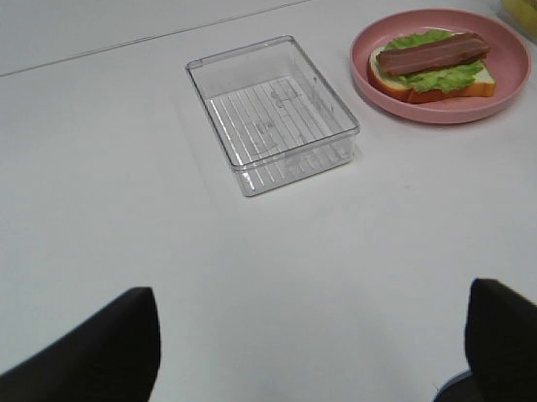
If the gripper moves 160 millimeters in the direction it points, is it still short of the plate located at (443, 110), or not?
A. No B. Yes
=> B. Yes
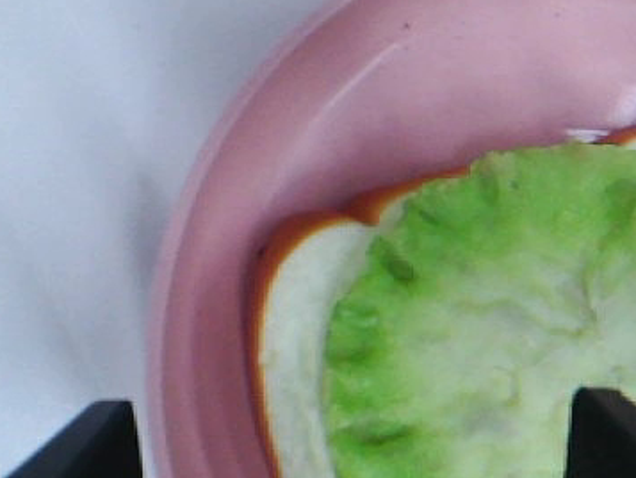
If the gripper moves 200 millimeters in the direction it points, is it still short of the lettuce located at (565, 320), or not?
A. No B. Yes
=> A. No
